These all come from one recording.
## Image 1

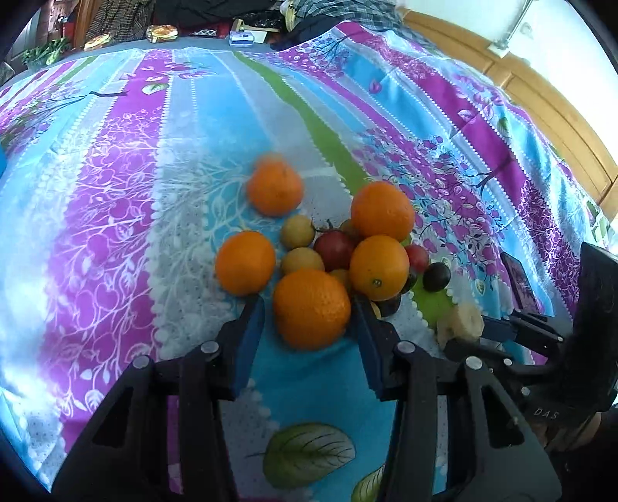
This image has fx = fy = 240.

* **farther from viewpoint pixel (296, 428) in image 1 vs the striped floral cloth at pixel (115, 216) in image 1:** The striped floral cloth at pixel (115, 216) in image 1.
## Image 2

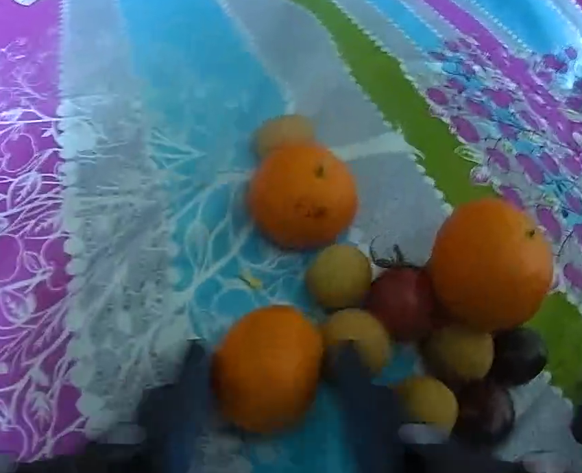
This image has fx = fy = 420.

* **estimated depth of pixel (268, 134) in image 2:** 180 millimetres.
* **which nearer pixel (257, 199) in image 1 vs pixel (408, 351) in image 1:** Pixel (408, 351) in image 1.
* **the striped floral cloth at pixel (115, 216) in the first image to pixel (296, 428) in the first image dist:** 163 millimetres.
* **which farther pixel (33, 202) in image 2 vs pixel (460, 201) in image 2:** Pixel (460, 201) in image 2.
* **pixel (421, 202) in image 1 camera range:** 269 millimetres.
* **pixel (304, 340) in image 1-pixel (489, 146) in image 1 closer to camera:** Pixel (304, 340) in image 1.
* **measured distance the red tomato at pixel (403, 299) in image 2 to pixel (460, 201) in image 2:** 94 millimetres.
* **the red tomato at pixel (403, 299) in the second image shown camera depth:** 138 millimetres.
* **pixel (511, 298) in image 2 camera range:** 119 millimetres.
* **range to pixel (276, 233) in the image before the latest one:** 166 millimetres.
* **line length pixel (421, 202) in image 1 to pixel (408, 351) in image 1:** 242 millimetres.
